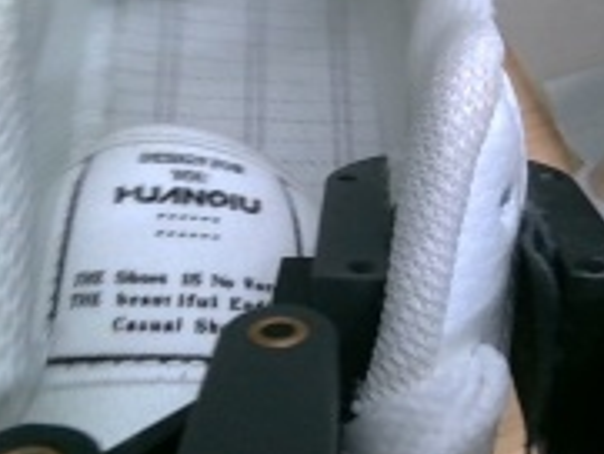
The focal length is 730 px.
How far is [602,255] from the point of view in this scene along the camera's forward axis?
3.11 inches

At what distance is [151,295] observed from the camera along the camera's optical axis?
0.330 ft

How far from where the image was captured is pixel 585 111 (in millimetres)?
198

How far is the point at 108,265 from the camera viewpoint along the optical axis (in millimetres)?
103

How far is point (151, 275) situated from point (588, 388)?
59mm

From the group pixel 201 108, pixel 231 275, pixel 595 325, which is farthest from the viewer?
pixel 201 108

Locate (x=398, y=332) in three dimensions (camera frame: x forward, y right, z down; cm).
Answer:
(8.0, 1.1, 1.2)

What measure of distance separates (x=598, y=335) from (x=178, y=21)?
13.5cm

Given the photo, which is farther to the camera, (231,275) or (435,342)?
(231,275)

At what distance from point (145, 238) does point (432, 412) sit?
0.049m

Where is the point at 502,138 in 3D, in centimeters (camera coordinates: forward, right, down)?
(9.0, 2.6, -1.1)

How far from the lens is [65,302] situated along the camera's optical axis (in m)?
0.100

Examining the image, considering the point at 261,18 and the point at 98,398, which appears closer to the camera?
the point at 98,398

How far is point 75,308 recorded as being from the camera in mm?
100

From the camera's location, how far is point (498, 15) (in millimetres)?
206

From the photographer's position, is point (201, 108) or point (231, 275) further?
point (201, 108)

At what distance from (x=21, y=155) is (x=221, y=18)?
9.8 centimetres

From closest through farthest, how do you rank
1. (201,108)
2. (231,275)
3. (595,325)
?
(595,325) < (231,275) < (201,108)

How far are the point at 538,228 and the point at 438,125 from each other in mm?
18

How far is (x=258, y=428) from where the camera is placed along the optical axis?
0.061m

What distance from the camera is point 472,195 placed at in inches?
3.39

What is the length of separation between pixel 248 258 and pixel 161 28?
3.58 inches

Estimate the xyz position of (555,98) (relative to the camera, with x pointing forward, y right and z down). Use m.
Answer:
(0.198, 0.072, -0.036)
